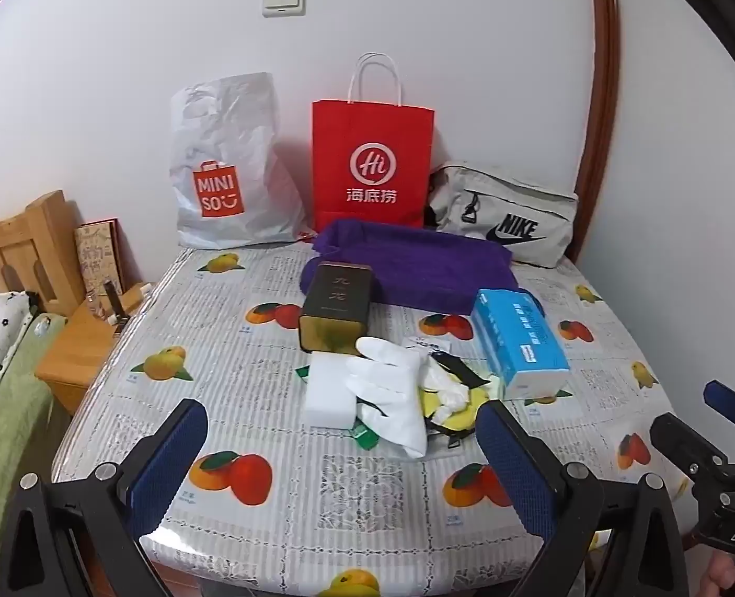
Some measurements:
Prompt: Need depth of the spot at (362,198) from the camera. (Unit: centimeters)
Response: Roughly 60.9 cm from the viewpoint.

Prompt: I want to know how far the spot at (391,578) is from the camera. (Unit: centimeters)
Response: That's 19.0 cm.

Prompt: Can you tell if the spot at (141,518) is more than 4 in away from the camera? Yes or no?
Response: No.

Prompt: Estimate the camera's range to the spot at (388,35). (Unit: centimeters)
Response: I'd estimate 50.7 cm.

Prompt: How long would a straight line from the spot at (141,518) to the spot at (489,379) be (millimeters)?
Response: Looks like 364 mm.

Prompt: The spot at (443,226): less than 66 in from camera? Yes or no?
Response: Yes.

